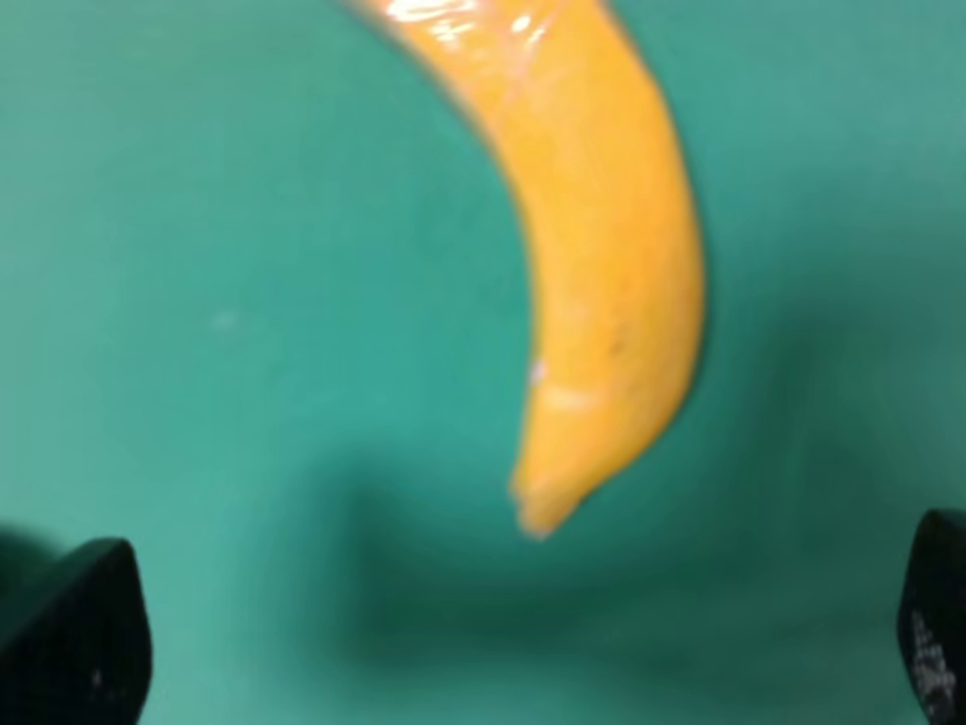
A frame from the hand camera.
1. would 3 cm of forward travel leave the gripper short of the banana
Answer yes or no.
Yes.
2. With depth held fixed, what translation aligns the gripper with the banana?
Right 0.7 cm; up 6.0 cm.
